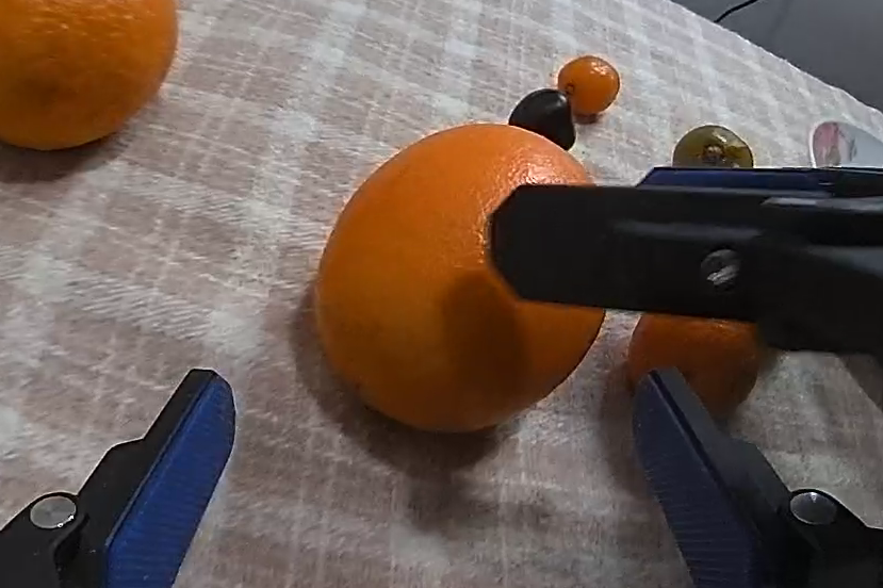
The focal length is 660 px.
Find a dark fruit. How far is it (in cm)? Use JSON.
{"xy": [546, 110], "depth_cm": 22.7}
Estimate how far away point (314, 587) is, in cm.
11.6
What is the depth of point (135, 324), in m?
0.14
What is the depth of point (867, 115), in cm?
43.4
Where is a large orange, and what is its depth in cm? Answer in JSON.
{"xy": [423, 326], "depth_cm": 11.9}
